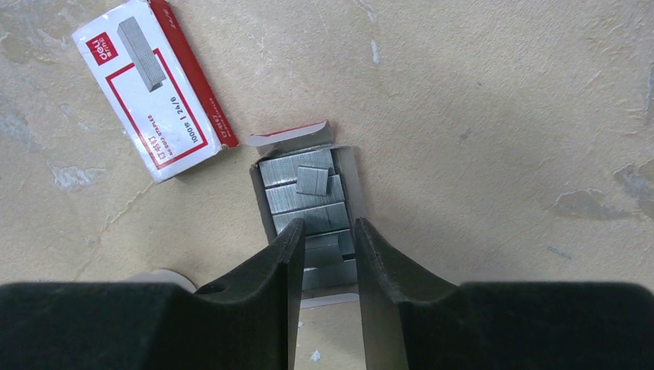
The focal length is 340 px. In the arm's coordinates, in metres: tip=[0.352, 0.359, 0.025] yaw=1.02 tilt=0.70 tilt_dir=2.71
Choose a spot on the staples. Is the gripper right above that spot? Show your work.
Staples: at (305, 193)
Spot straight below the gripper: (330, 223)
Offset right in the picture ~ -0.011 m
Offset up in the picture ~ 0.014 m
Picture right, in the arm's axes = (cos(yaw), sin(yaw)) = (cos(1.02), sin(1.02)) = (0.523, 0.852)
Picture up, in the arm's axes = (-sin(yaw), cos(yaw)) = (-0.852, 0.523)
Move = offset right * picture right + offset up * picture up = -0.011 * (0.523, 0.852) + 0.014 * (-0.852, 0.523) = (-0.018, -0.002) m
Goal = tip + move = (0.352, 0.359) + (-0.018, -0.002) = (0.334, 0.357) m
Length of the move = sqrt((-0.018)**2 + (-0.002)**2) = 0.018 m
Lined up (within 0.02 m)? 0.018 < 0.02, so yes
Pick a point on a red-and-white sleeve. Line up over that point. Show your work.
Red-and-white sleeve: at (150, 131)
Spot straight below the gripper: (330, 223)
Offset right in the picture ~ -0.076 m
Offset up in the picture ~ 0.041 m
Picture right, in the arm's axes = (cos(yaw), sin(yaw)) = (cos(1.02), sin(1.02)) = (0.523, 0.852)
Picture up, in the arm's axes = (-sin(yaw), cos(yaw)) = (-0.852, 0.523)
Move = offset right * picture right + offset up * picture up = -0.076 * (0.523, 0.852) + 0.041 * (-0.852, 0.523) = (-0.075, -0.043) m
Goal = tip + move = (0.352, 0.359) + (-0.075, -0.043) = (0.277, 0.316) m
Length of the move = sqrt((-0.075)**2 + (-0.043)**2) = 0.086 m
Lined up before moving (within 0.02 m)? 0.086 >= 0.02, so no
